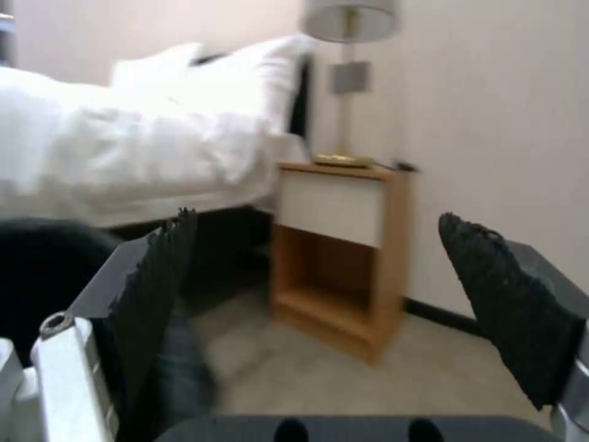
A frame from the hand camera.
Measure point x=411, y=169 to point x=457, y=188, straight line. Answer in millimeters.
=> A string stretched from point x=411, y=169 to point x=457, y=188 would measure 199 mm.
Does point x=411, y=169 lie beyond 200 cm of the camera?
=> No
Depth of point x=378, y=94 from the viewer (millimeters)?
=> Point x=378, y=94 appears at a camera distance of 1232 mm.
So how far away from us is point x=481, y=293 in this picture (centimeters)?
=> The z-distance from the camera to point x=481, y=293 is 10.0 cm.
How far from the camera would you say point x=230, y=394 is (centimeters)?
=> Point x=230, y=394 lies at roughly 78.0 cm from the camera.
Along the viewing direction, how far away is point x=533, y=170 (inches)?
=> From where the picture was taken, point x=533, y=170 is about 37.9 in away.
